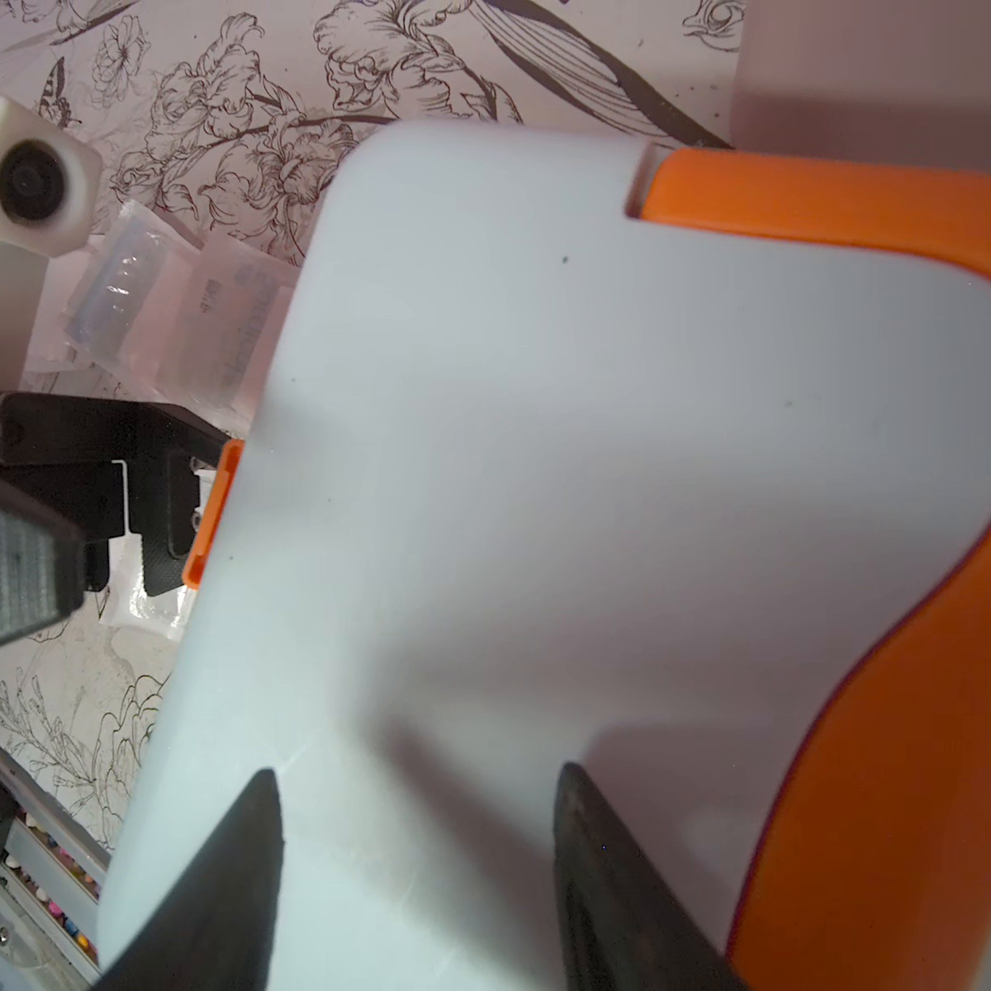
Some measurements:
Centering the tool tip on the lid near (x=538, y=514) calls for a sideways translation of 2.2 cm to the right.
The distance between the lens and the lid near (x=538, y=514) is 10.5 cm.
